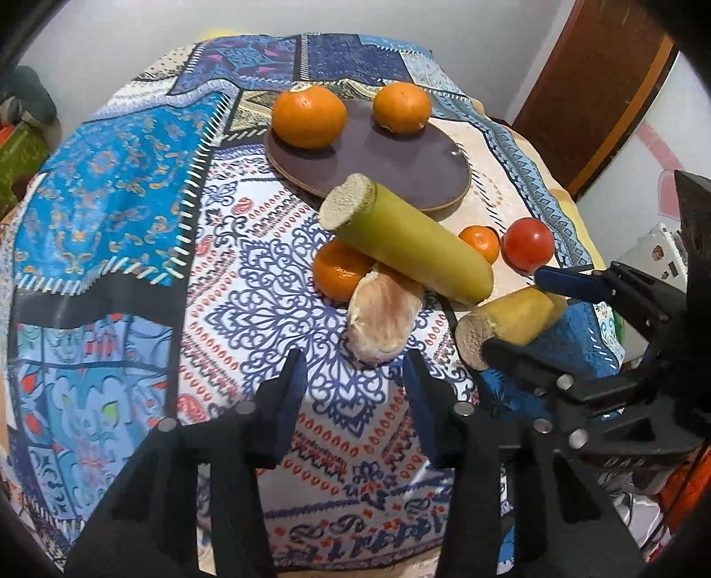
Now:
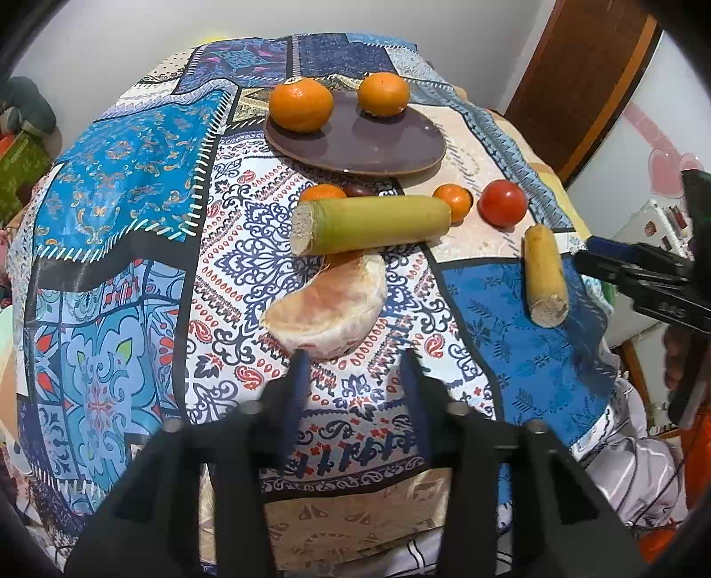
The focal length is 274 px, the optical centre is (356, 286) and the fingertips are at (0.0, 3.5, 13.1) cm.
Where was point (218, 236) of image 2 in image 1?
[209, 283]
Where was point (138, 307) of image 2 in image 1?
[121, 370]
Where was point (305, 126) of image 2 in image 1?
[313, 143]
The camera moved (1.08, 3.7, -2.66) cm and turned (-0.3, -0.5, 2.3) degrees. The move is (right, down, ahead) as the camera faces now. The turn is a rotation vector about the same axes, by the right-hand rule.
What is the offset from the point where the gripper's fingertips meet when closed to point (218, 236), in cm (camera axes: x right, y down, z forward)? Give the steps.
Match in image 1: (209, 283)
Lens distortion: too large to triangulate
Estimated depth ≈ 17.9 cm
Right of the camera ≈ -10.1 cm
Down from the camera ≈ -3.6 cm
From the fingertips = (right, down, depth) - fingertips = (-10.1, -3.6, 17.9) - (0.0, 3.5, 13.1) = (-10.1, -7.1, 4.8) cm
Would closing now pinch that exact spot? no
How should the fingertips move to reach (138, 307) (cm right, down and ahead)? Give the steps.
Match in image 1: (121, 370)
Lens distortion: too large to triangulate
Estimated depth ≈ 13.2 cm
Right of the camera ≈ -13.8 cm
Down from the camera ≈ 1.3 cm
From the fingertips = (right, down, depth) - fingertips = (-13.8, 1.3, 13.2) - (0.0, 3.5, 13.1) = (-13.8, -2.2, 0.1) cm
Would closing now pinch that exact spot? no
